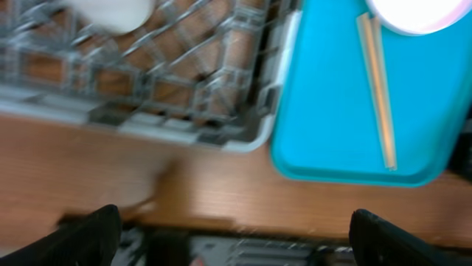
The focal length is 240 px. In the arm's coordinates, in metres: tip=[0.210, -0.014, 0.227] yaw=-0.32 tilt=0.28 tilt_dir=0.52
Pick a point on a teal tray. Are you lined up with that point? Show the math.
Teal tray: pixel (331, 111)
Spot straight below the gripper: (206, 126)
Error right in the picture ≈ 0.186 m
Error up in the picture ≈ 0.002 m
Picture right, in the arm's axes = (cos(yaw), sin(yaw)) = (cos(-0.32), sin(-0.32)) = (0.949, -0.315)
Picture up, in the arm's axes = (-sin(yaw), cos(yaw)) = (0.315, 0.949)
Move = error right × picture right + error up × picture up = 0.186 × (0.949, -0.315) + 0.002 × (0.315, 0.949) = (0.177, -0.057) m
New position = tip + move = (0.210, -0.014) + (0.177, -0.057) = (0.387, -0.071) m
Distance to move = √(0.177² + (-0.057)²) = 0.186 m
Lined up (within 0.02 m)? 0.186 ≥ 0.02, so no
